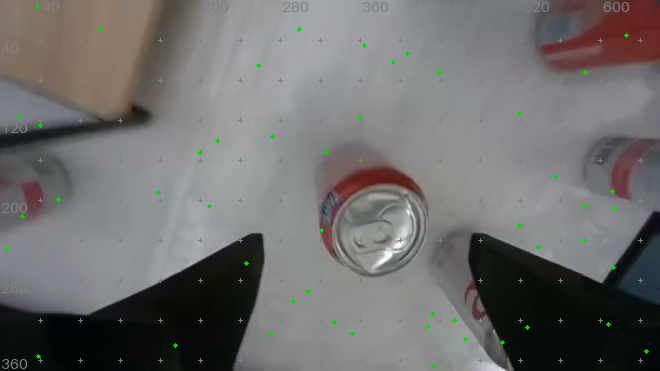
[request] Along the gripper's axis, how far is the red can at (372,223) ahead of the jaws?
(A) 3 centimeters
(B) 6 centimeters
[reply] B
